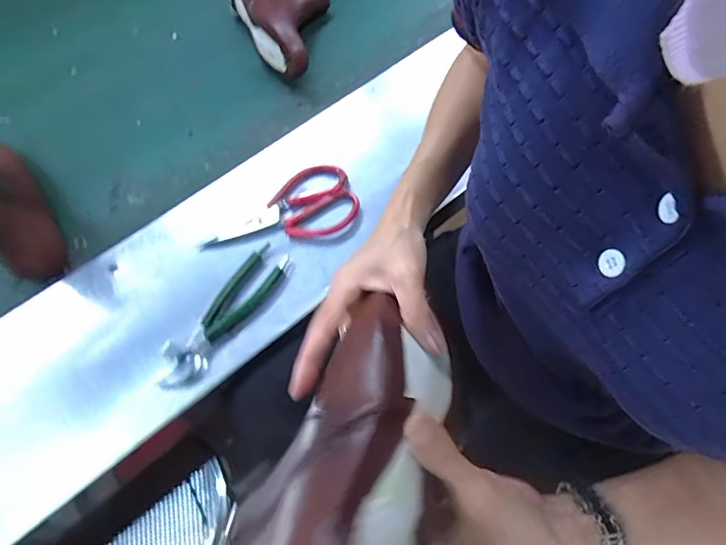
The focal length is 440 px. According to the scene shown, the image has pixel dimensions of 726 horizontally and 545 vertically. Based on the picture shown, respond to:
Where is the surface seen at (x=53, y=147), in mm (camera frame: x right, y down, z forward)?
(-452, -187, 682)

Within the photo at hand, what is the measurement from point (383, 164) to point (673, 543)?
49.1cm

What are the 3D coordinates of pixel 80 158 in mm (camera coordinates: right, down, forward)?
(-409, -168, 674)

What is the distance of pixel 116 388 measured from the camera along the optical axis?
51.4 centimetres

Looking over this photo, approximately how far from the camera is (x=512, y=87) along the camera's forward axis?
21.4 centimetres

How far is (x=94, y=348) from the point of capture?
1.760 ft

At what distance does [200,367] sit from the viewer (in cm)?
52.1

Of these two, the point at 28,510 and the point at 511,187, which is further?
the point at 28,510

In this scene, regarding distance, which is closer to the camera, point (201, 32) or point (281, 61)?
point (281, 61)

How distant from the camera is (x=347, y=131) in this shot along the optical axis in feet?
2.020

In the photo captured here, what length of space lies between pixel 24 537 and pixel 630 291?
57.9 cm

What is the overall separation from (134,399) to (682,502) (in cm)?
50.4

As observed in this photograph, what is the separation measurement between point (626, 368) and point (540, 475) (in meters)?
0.456

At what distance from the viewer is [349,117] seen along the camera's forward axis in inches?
24.57

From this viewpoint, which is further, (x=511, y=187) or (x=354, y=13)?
(x=354, y=13)

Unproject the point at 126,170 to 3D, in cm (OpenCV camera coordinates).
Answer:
(-33.9, -15.0, 66.4)

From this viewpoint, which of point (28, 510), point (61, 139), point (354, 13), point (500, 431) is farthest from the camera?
point (354, 13)

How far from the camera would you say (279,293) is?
1.763 ft

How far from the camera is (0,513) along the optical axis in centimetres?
47.4

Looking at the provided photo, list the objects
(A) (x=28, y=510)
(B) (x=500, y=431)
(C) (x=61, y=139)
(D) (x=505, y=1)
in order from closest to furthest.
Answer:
1. (D) (x=505, y=1)
2. (A) (x=28, y=510)
3. (B) (x=500, y=431)
4. (C) (x=61, y=139)

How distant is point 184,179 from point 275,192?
0.153 metres

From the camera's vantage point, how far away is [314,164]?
1.974 feet

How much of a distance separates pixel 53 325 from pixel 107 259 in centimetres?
9.3
